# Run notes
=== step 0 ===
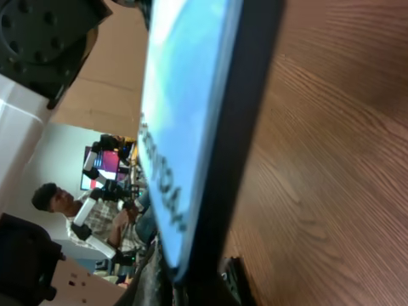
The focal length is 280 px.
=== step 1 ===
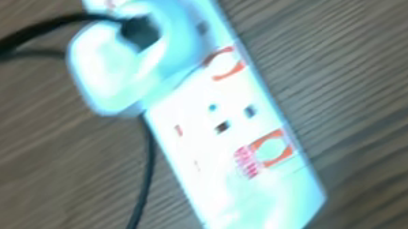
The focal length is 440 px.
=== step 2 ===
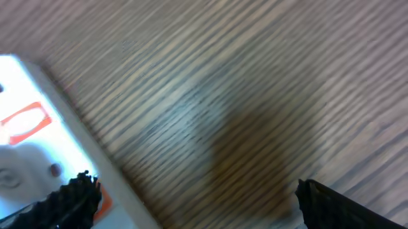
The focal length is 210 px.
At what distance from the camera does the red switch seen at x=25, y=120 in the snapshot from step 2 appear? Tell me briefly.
10.5 centimetres or so.

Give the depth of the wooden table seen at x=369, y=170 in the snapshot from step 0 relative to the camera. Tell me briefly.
About 32.3 centimetres.

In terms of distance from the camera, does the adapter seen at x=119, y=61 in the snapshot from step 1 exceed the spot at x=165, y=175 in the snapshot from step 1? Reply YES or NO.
NO

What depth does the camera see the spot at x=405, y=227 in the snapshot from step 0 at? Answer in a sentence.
It's roughly 27.6 centimetres from the lens.

